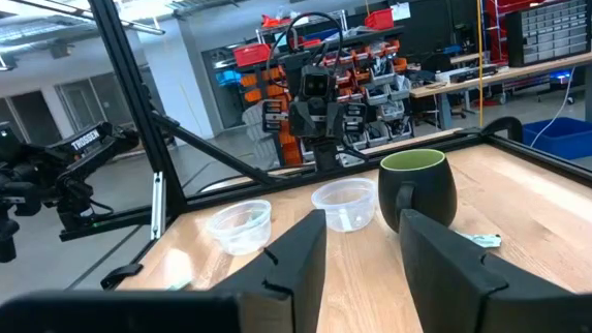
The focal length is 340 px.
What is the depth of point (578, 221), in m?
0.405
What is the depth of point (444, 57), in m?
3.489
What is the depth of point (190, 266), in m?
0.518
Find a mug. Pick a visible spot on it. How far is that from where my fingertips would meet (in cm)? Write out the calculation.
Where the fingertips would meet: at (361, 222), depth ≈ 10.9 cm
Mug: at (415, 179), depth ≈ 37.7 cm
Forward = object depth − fingertip depth = 37.7 − 10.9 = 26.8 cm
Right of the fingertips ≈ 8.7 cm
Down from the fingertips ≈ -0.3 cm
Distance = √(forward² + right² + down²) = √(26.8² + 8.7² + (-0.3)²) = 28.2 cm
